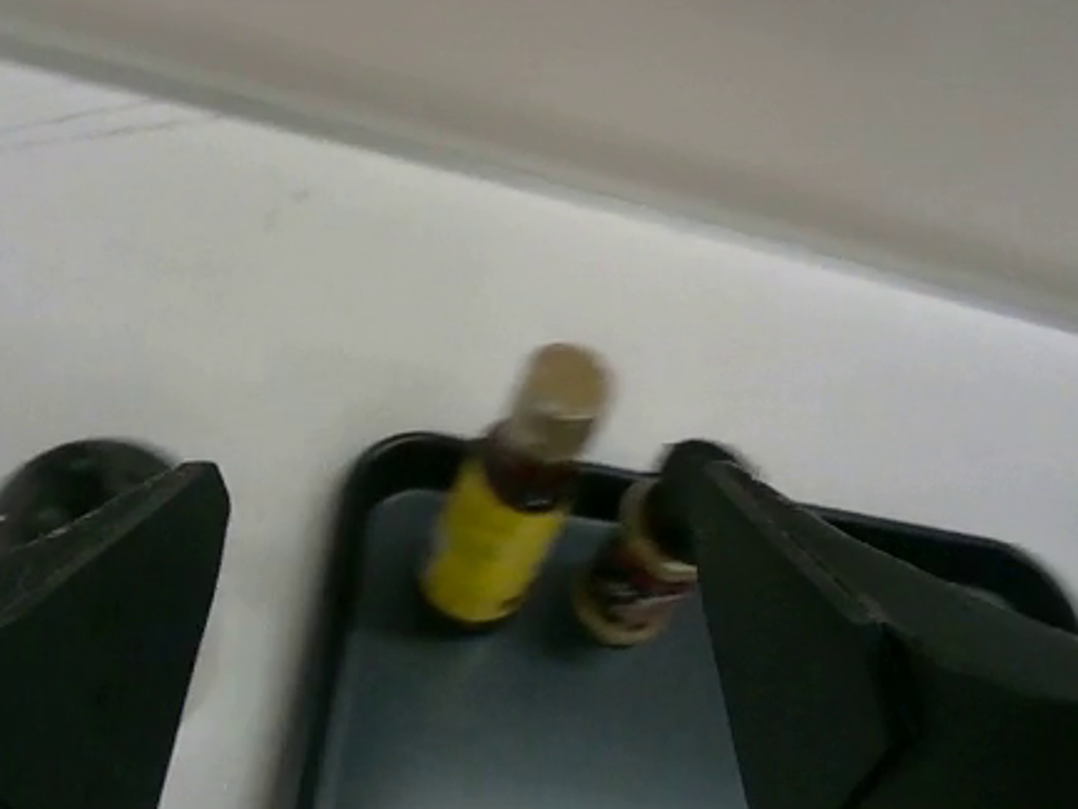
To grasp the slim yellow-labelled bottle, the gripper must open about 38mm.
Measured in 3D, the distance from the slim yellow-labelled bottle @ (511,499) to the black tray @ (516,792) is 128mm.
Comparing the black tray with the slim yellow-labelled bottle, the object at greater depth is the black tray.
